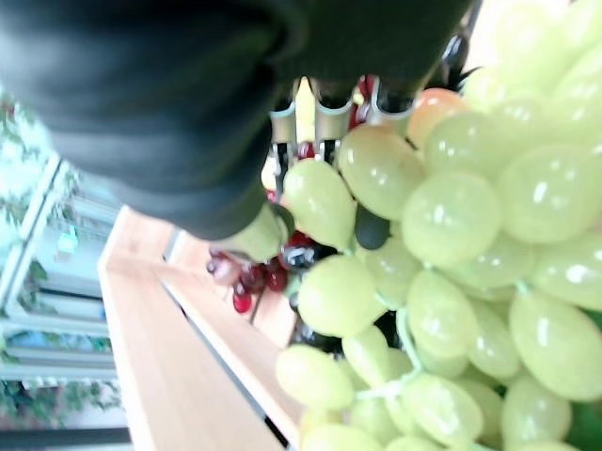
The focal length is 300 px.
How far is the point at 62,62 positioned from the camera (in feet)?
0.127

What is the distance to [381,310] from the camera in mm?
122

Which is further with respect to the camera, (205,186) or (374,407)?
(374,407)

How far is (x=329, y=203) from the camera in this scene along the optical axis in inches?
4.46

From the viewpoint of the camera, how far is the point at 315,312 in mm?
118

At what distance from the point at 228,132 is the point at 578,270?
0.324 ft

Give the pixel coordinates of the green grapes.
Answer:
(452, 215)

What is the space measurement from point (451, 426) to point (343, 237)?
0.231 ft

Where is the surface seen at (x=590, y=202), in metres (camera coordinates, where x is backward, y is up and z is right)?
(-0.076, 0.010, 0.078)

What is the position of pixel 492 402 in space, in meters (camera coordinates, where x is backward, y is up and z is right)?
(-0.103, -0.056, 0.071)

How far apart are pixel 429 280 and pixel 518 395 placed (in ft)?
0.147

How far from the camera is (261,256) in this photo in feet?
0.344

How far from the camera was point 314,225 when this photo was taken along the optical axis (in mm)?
116

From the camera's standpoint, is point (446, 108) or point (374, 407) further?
point (446, 108)

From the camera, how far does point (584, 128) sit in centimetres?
9.2

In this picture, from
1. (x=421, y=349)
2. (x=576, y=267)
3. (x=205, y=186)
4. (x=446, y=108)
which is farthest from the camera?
(x=446, y=108)

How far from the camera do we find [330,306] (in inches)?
4.56

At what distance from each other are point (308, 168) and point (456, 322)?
73mm
